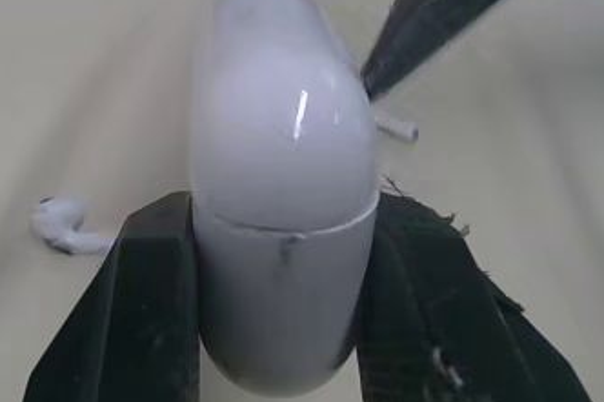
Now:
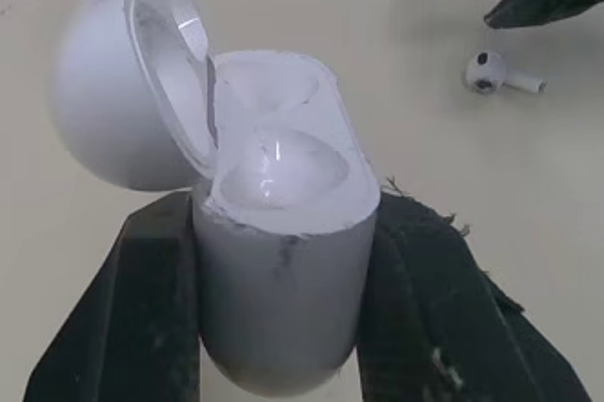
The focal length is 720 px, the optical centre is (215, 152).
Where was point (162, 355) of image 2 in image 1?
on the gripper
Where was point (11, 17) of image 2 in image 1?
out of view
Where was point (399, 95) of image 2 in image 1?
hidden
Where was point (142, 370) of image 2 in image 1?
on the gripper
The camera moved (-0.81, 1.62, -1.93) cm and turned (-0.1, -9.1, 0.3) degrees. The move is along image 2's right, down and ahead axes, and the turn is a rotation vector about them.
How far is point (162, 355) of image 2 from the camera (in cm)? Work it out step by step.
Same point in image 1: it moves with the camera, so can't triangulate
Estimated depth: about 6.4 cm
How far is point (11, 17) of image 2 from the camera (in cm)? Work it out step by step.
Same point in image 1: out of view, so can't triangulate
Estimated depth: about 35.0 cm
